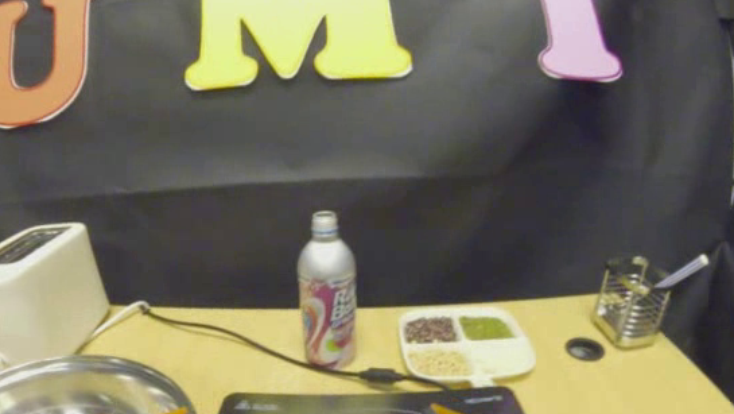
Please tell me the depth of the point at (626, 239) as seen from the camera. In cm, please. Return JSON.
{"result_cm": 73}
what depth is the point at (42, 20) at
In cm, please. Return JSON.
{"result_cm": 54}
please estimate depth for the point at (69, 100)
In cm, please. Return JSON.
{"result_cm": 60}
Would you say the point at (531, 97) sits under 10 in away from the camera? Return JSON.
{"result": false}
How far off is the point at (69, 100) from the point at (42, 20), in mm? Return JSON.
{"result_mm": 193}
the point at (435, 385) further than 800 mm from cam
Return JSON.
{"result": false}
